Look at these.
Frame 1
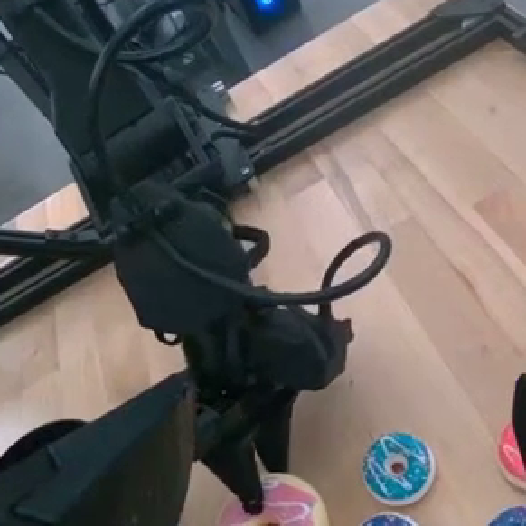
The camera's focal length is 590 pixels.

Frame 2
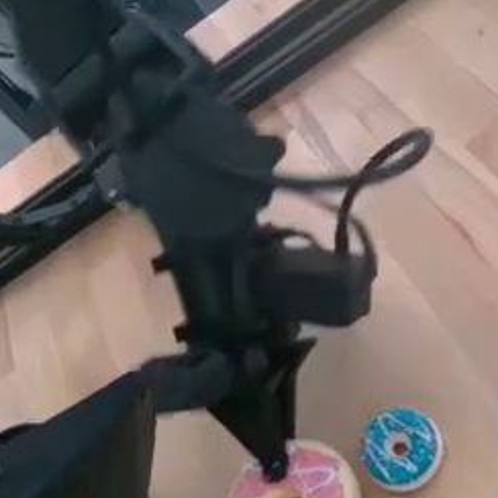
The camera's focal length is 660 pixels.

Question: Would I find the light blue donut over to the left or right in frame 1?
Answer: right

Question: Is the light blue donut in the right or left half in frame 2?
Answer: right

